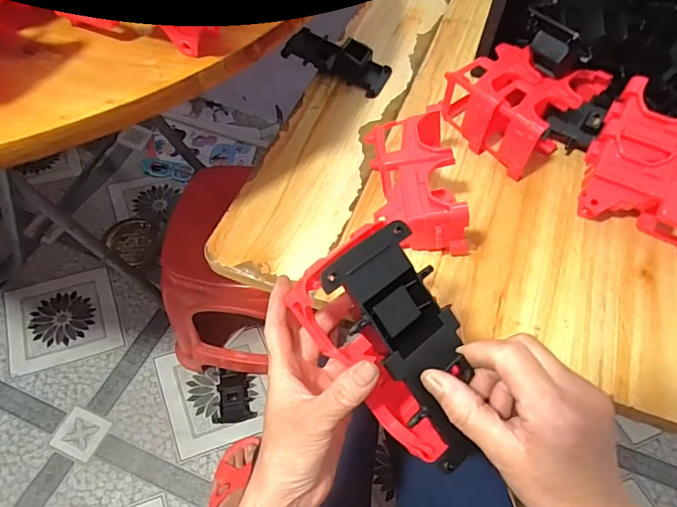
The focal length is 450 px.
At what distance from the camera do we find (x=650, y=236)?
19.60 inches

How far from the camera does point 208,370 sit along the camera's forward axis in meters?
0.949

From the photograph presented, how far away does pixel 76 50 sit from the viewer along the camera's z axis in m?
0.364

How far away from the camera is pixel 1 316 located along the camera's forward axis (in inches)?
39.88

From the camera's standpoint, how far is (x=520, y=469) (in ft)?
0.773

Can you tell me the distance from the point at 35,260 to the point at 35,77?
2.941ft

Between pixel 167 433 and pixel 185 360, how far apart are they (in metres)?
0.146

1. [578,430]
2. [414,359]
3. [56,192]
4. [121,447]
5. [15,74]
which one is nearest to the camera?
[578,430]

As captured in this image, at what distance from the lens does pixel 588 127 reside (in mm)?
539

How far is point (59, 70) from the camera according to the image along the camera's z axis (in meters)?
0.352

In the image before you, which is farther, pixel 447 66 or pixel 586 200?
pixel 447 66

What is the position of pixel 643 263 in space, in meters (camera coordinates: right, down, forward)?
(0.326, 0.010, 0.480)

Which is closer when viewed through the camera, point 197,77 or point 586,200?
point 197,77

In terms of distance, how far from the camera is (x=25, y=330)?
3.250 feet

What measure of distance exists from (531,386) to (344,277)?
11.8cm

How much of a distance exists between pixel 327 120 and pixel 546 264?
1.060 feet

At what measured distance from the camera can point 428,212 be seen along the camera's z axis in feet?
1.399

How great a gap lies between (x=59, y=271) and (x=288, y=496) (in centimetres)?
101.4

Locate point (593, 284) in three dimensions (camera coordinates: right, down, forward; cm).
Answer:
(26.6, 3.2, 46.8)

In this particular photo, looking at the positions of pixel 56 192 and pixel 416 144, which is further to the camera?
pixel 56 192

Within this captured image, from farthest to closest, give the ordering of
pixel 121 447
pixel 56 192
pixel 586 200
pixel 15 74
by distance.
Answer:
pixel 56 192 → pixel 121 447 → pixel 586 200 → pixel 15 74

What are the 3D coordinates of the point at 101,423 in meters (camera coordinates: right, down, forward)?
(-0.465, 0.333, 0.882)

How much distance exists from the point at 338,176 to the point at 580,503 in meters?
0.401
